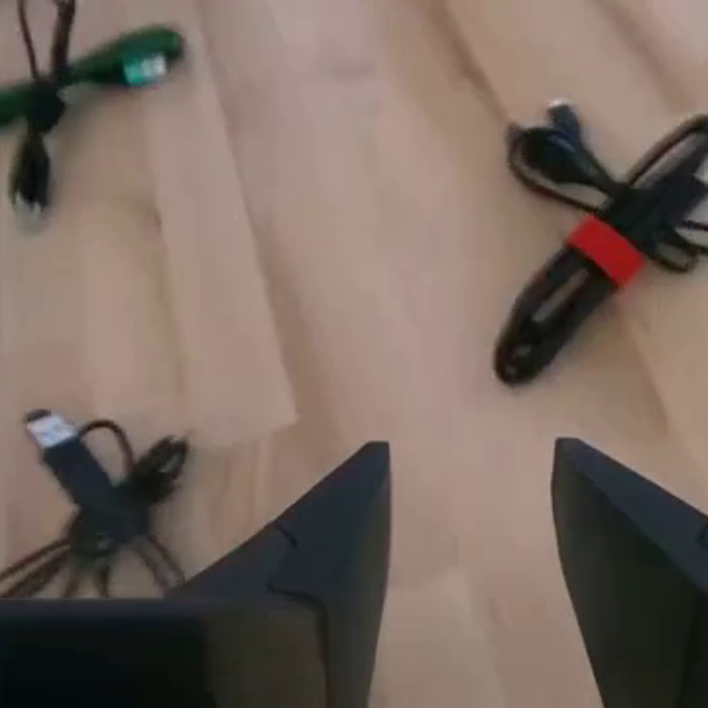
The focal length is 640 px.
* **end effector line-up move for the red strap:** 5.9 cm to the right and 1.2 cm up.
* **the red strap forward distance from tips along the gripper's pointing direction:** 14.1 cm.
